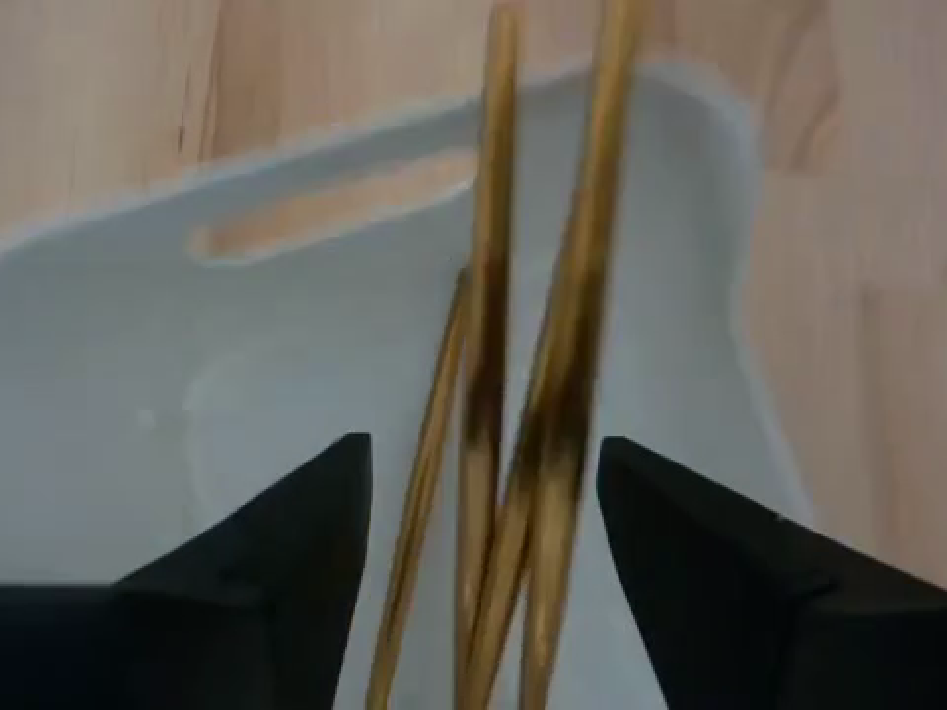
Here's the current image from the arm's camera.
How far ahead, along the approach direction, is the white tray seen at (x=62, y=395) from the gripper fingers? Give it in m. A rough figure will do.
0.06
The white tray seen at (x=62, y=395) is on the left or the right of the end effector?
left
